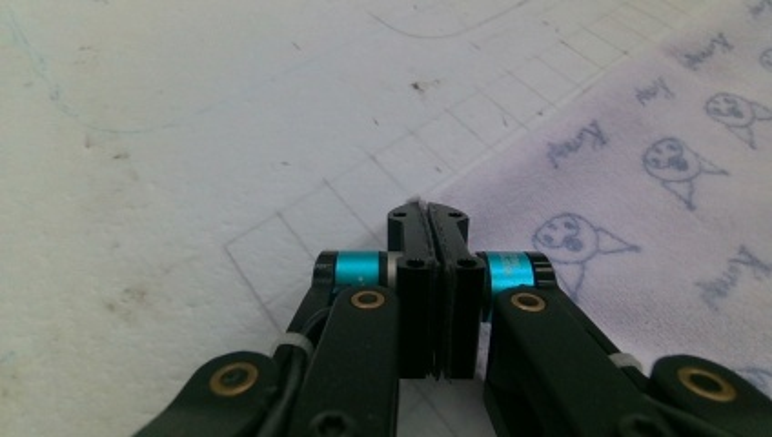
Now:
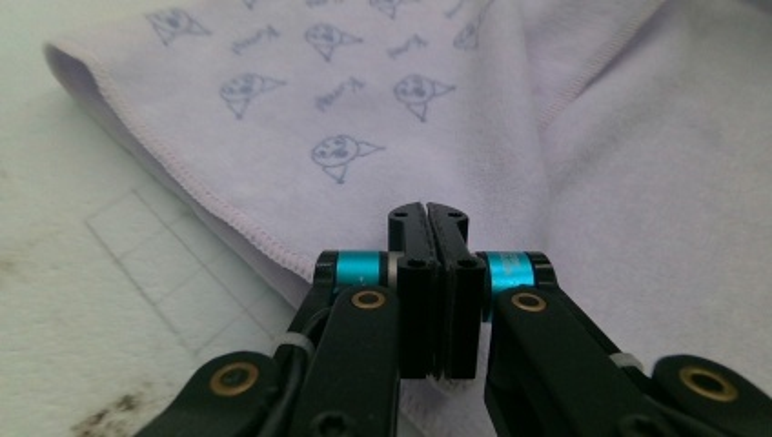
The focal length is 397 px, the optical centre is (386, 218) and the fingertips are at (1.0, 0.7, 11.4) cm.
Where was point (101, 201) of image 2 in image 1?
[241, 223]
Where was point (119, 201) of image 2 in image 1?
[262, 225]
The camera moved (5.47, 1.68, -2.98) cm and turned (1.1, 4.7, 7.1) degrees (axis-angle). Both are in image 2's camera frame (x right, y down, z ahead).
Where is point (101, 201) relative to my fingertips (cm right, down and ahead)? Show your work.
In image 1: (241, 223)
Lens distortion: small
Corrected for the turn = (241, 223) rotated by (-1.1, -4.7, -7.1) degrees = (205, 251)
Shift in x = 205 − 101 = 104 px
Pixels from centre = 205 − 386 = -181 px
Depth = (focal length × move right − pixels from centre × move ahead) ÷ shift = (397 × 5.47 − (-181) × (-2.98)) ÷ 104 = (2171.59 − 539.38) ÷ 104 = 1632.21 ÷ 104 = 15.7 cm
Right of the camera = (x − centre x) × depth ÷ focal length = (101 − 386) × 15.7 ÷ 397 = -11.3 cm
Down from the camera = (y − centre y) × depth ÷ focal length = (201 − 218) × 15.7 ÷ 397 = -0.7 cm
From the fingertips = (right, down, depth) − fingertips = (-11.3, -0.7, 15.7) − (1.0, 0.7, 11.4) = (-12.3, -1.4, 4.3) cm
Between the fingers? no
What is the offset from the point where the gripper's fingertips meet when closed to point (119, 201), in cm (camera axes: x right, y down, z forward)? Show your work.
In image 1: (262, 225)
Lens distortion: small
Corrected for the turn = (262, 225) rotated by (-1.1, -4.7, -7.1) degrees = (228, 251)
Shift in x = 228 − 119 = 109 px
Pixels from centre = 228 − 386 = -158 px
Depth = (focal length × move right − pixels from centre × move ahead) ÷ shift = (397 × 5.47 − (-158) × (-2.98)) ÷ 109 = (2171.59 − 470.84) ÷ 109 = 1700.75 ÷ 109 = 15.6 cm
Right of the camera = (x − centre x) × depth ÷ focal length = (119 − 386) × 15.6 ÷ 397 = -10.5 cm
Down from the camera = (y − centre y) × depth ÷ focal length = (201 − 218) × 15.6 ÷ 397 = -0.7 cm
From the fingertips = (right, down, depth) − fingertips = (-10.5, -0.7, 15.6) − (1.0, 0.7, 11.4) = (-11.5, -1.4, 4.2) cm
Between the fingers? no
